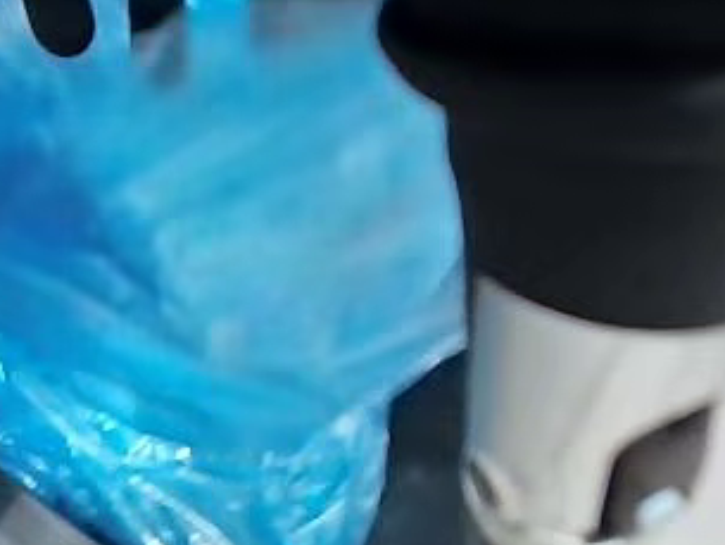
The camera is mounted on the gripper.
range to point 647,398	9.2 cm
depth reading for point 67,1	15.5 cm
point 626,217 distance from viewpoint	7.1 cm
point 474,424 depth value	10.8 cm
point 671,98 camera distance	6.1 cm
measured depth of point 198,72	21.3 cm
